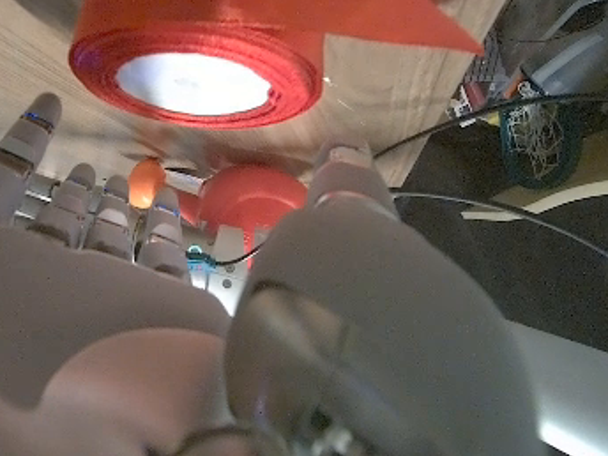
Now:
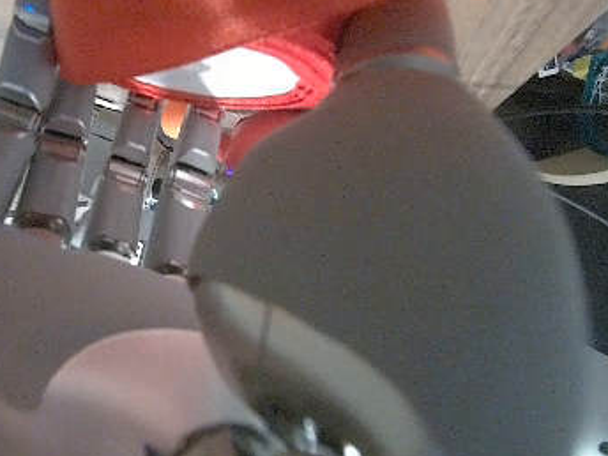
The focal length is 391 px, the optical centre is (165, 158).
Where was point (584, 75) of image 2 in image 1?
[496, 121]
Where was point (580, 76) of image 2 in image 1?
[494, 123]
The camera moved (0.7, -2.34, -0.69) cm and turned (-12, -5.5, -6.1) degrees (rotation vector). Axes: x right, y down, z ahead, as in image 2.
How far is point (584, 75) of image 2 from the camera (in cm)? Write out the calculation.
Same point in image 1: (496, 121)
Lens distortion: small, but non-square pixels can throw off triangulation
Estimated depth ≈ 140.0 cm
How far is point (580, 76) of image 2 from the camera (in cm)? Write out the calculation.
Same point in image 1: (494, 123)
Lens distortion: small, but non-square pixels can throw off triangulation
Estimated depth ≈ 141.8 cm
